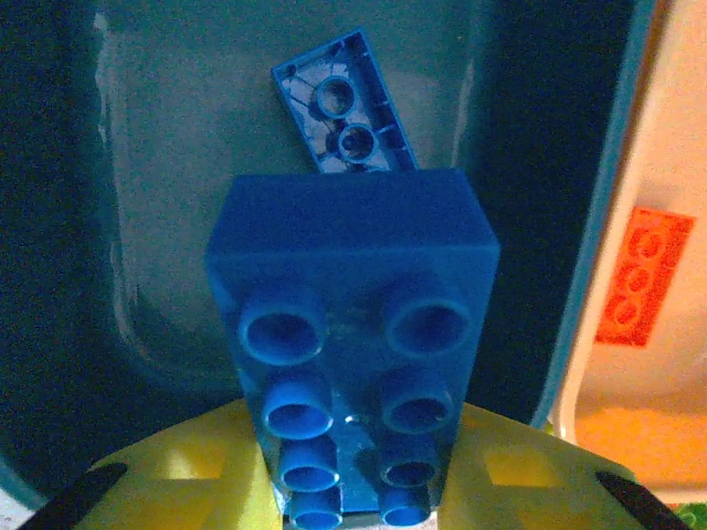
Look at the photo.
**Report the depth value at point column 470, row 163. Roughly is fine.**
169 mm

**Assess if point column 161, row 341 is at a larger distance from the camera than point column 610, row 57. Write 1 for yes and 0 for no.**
1

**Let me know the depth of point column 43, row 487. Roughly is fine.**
113 mm

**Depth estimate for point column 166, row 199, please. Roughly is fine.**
155 mm

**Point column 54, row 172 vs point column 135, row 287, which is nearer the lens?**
point column 54, row 172

